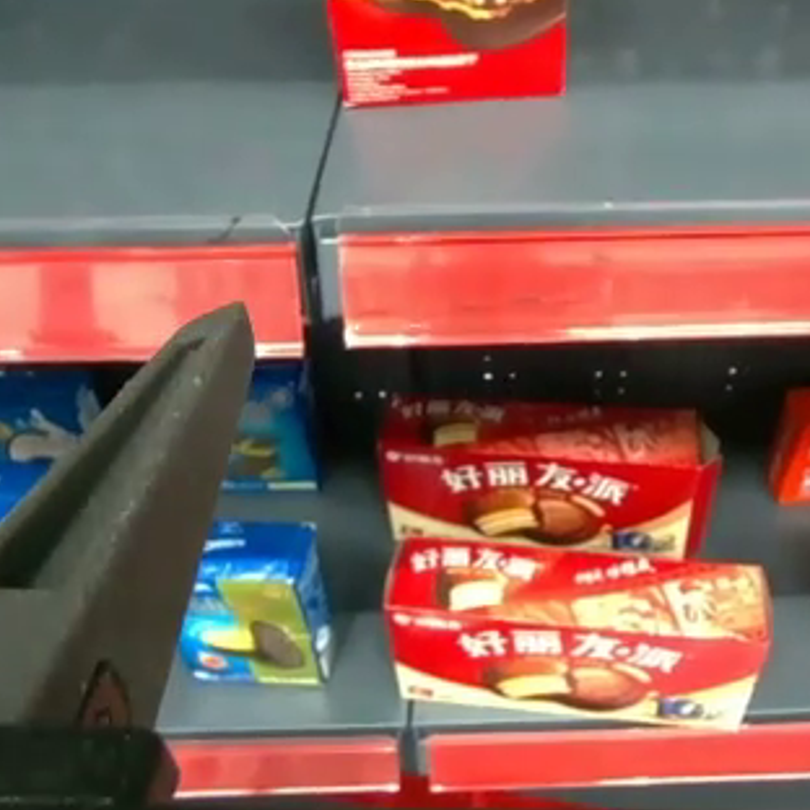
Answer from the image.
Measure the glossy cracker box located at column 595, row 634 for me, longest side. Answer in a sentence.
The longest measurement of the glossy cracker box located at column 595, row 634 is around 23.1 centimeters.

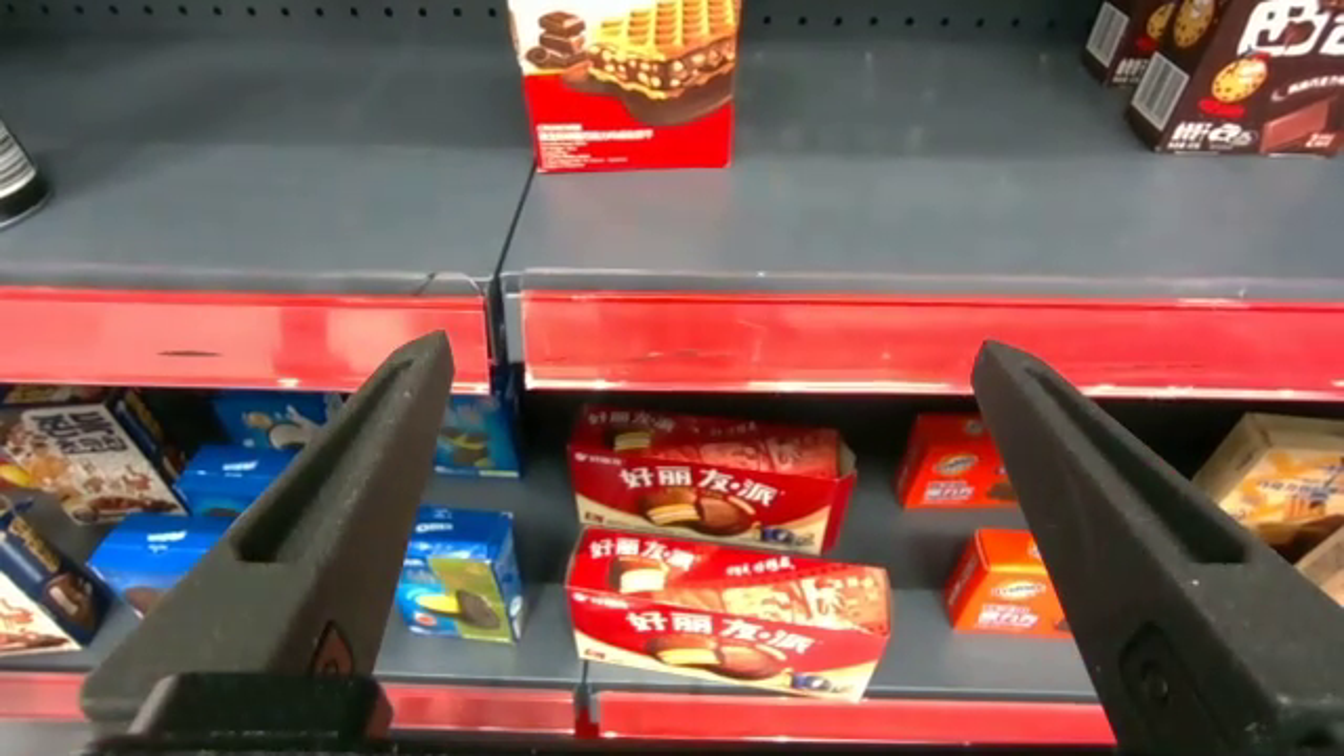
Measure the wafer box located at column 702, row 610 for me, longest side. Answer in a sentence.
The longest measurement of the wafer box located at column 702, row 610 is around 23.1 centimeters.

